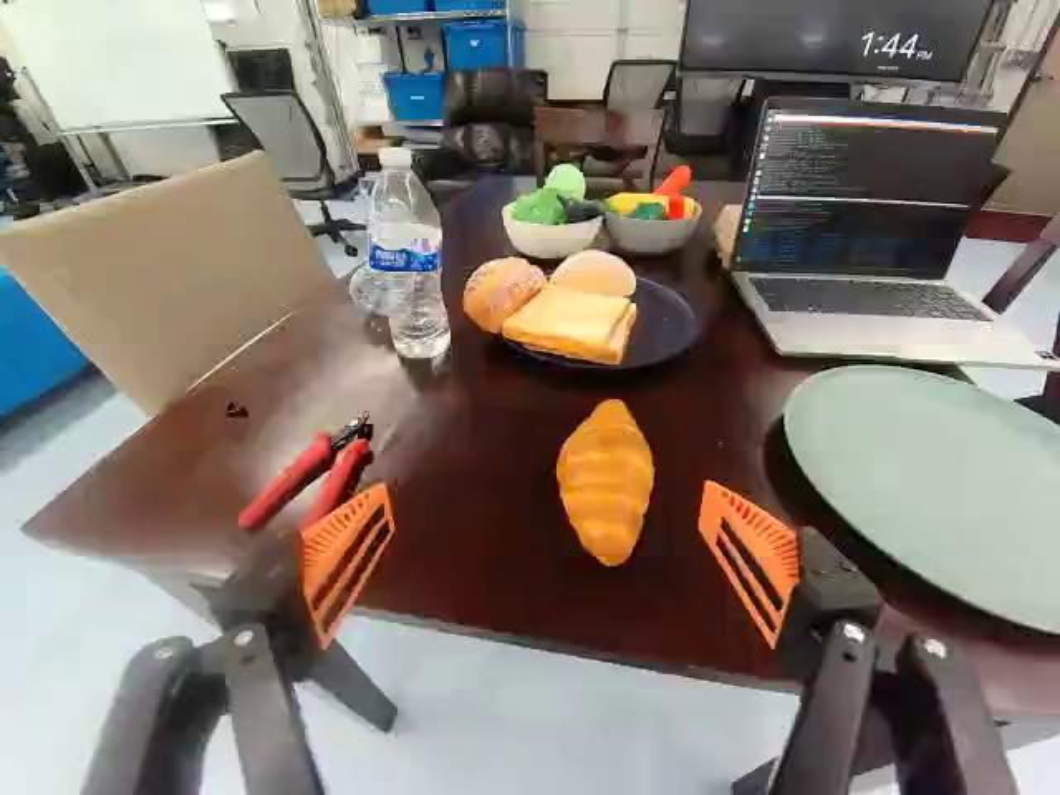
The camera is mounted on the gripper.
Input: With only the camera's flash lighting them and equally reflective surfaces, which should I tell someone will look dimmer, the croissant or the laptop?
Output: the laptop
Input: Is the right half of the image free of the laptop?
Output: no
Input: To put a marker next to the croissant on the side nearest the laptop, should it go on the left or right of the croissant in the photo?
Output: right
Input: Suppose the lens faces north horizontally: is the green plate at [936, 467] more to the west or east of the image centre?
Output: east
